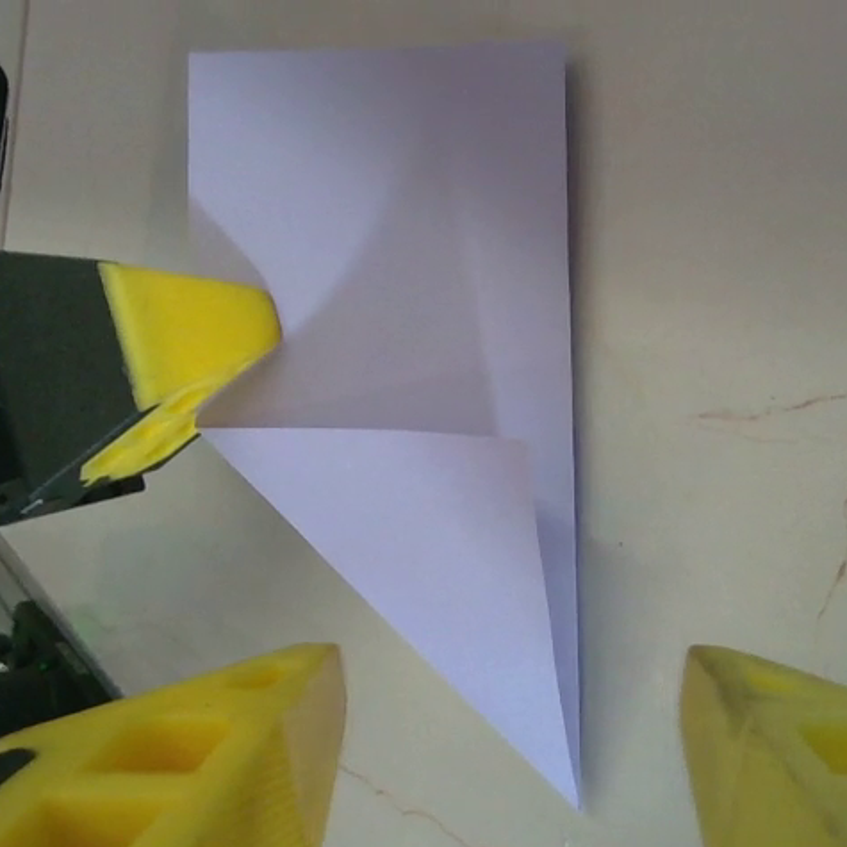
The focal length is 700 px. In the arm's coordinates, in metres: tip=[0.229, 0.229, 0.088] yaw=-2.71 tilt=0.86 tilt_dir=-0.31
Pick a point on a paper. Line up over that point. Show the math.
Paper: at (378, 186)
Going straight down, the gripper lands at: (746, 601)
Error right in the picture ≈ -0.086 m
Error up in the picture ≈ 0.106 m
Picture right, in the arm's axes = (cos(yaw), sin(yaw)) = (cos(-2.71), sin(-2.71)) = (-0.908, -0.418)
Picture up, in the arm's axes = (-sin(yaw), cos(yaw)) = (0.418, -0.908)
Move = error right × picture right + error up × picture up = -0.086 × (-0.908, -0.418) + 0.106 × (0.418, -0.908) = (0.122, -0.060) m
Goal = tip + move = (0.229, 0.229) + (0.122, -0.060) = (0.351, 0.169) m
Length of the move = √(0.122² + (-0.060)²) = 0.136 m
Lined up to begin with (within 0.02 m)? 0.136 ≥ 0.02, so no
